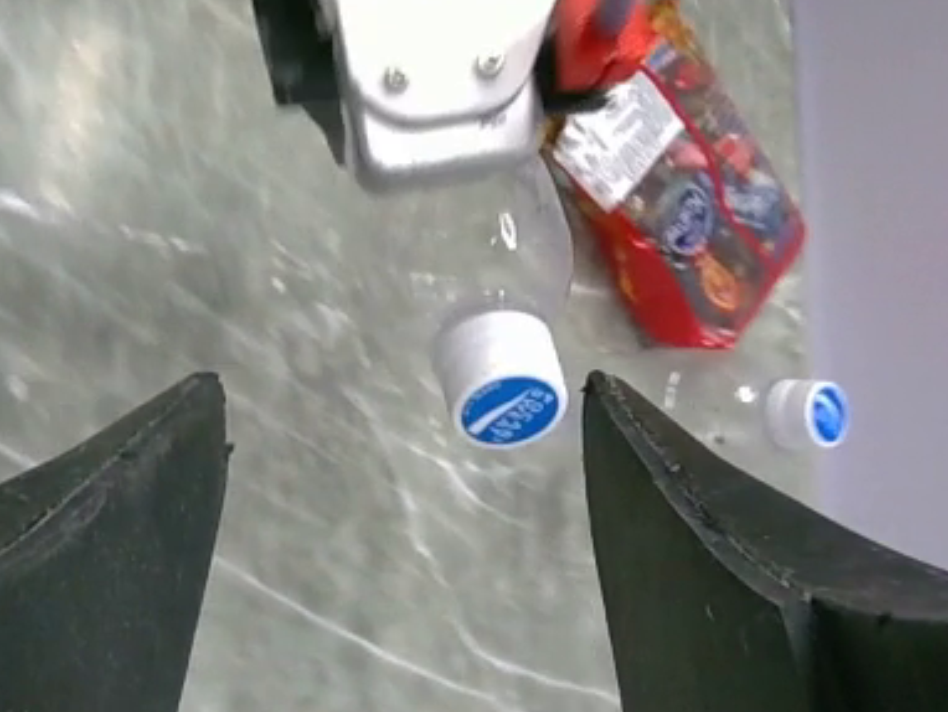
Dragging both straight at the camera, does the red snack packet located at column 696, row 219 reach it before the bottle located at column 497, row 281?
no
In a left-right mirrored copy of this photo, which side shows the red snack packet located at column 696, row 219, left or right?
left
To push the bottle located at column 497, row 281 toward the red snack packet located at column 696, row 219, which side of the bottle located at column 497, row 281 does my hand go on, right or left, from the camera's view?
left
